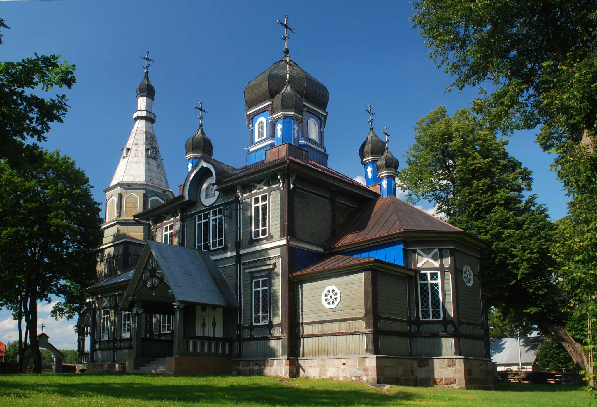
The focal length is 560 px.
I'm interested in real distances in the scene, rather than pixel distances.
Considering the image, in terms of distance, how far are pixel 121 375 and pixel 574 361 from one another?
2004cm

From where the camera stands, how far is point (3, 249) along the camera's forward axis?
2892 cm

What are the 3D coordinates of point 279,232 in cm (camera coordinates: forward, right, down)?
(2028, -67, 103)

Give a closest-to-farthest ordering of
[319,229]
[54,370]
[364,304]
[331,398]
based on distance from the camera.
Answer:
[331,398] < [364,304] < [319,229] < [54,370]

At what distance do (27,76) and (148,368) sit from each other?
11.0m

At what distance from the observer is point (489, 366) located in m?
19.7

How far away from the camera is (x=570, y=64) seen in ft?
48.9

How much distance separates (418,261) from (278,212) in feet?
17.2

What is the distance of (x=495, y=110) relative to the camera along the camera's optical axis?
16.8 m

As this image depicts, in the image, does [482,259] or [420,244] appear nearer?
[420,244]

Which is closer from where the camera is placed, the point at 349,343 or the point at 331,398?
the point at 331,398

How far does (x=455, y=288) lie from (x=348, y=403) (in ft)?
27.4

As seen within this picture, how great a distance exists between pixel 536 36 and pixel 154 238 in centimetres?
1818

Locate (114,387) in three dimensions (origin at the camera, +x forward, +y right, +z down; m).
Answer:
(13.19, -4.30, 4.31)

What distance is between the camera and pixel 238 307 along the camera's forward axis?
2084 centimetres

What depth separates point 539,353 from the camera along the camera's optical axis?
46094 mm

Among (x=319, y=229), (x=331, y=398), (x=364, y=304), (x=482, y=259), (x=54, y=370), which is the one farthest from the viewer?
(x=54, y=370)

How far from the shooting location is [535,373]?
95.8ft

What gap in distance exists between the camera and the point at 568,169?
42.1ft

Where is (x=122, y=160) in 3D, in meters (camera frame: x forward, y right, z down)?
(34.22, -10.67, -2.61)

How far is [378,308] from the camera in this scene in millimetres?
17797

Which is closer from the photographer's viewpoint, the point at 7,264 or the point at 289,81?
the point at 289,81

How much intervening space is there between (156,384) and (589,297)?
33.0 ft
